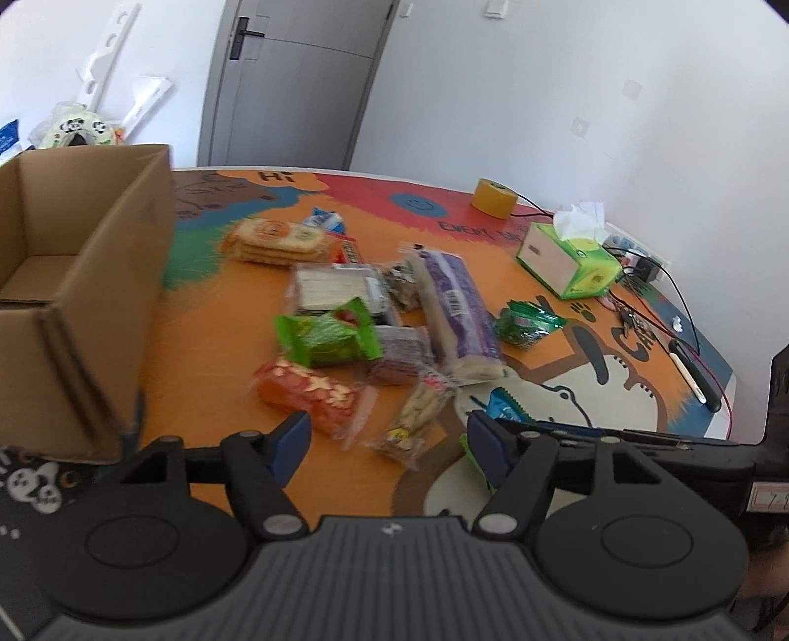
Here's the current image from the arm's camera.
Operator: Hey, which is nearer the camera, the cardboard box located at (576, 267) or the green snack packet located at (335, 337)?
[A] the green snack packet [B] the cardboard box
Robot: A
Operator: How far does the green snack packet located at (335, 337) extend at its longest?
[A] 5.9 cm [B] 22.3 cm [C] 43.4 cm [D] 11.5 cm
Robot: A
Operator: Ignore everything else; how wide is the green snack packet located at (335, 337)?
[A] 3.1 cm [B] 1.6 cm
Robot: A
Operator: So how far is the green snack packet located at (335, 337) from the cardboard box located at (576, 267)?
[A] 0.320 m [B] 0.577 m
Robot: A
